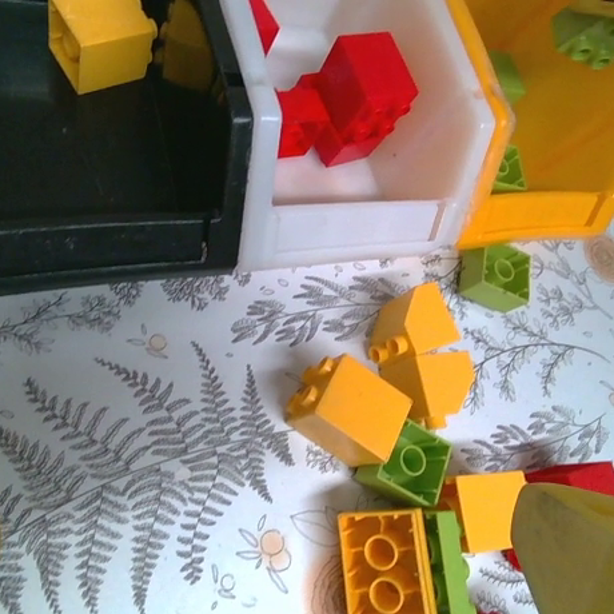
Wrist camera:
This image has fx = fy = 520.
To protect a centred gripper from the green brick seen at (x=410, y=479), on which side should a bumper pad go, right or left?
(A) left (B) right

B

If the left and right halves of the photo were swapped, would the part of the white bin seen at (x=417, y=190) end up in the right half?
(A) no (B) yes

A

Suppose the lens faces south horizontally: is the white bin seen at (x=417, y=190) more to the west or east of the image centre?
(A) west (B) east

A

